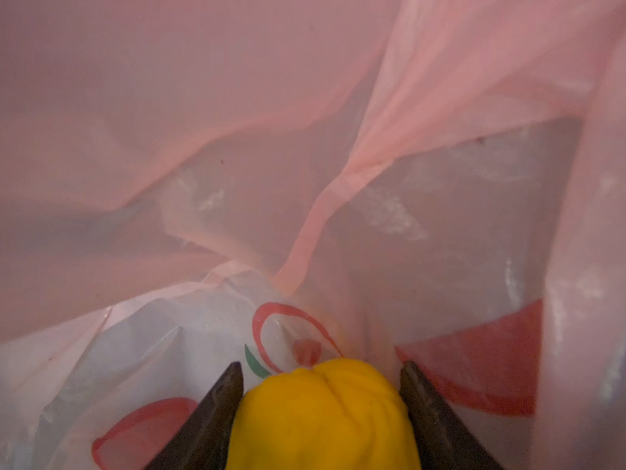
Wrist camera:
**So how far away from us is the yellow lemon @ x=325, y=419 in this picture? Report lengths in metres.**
approx. 0.074 m

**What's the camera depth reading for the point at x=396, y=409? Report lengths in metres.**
approx. 0.081 m

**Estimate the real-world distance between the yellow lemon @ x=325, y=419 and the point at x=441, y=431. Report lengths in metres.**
approx. 0.030 m

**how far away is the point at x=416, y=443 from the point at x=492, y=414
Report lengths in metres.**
approx. 0.039 m

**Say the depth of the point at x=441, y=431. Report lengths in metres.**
approx. 0.065 m

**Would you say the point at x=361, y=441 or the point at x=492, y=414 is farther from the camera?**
the point at x=492, y=414

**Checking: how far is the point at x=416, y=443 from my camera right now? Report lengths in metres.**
approx. 0.080 m

